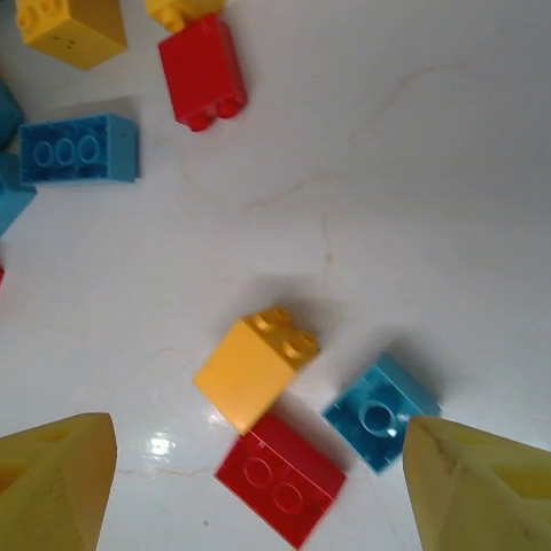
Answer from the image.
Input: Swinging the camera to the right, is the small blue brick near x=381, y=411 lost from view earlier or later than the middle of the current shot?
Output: later
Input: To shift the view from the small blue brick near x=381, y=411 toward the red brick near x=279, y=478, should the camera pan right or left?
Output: left
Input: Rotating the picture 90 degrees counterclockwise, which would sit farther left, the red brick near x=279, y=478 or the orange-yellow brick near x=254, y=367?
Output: the orange-yellow brick
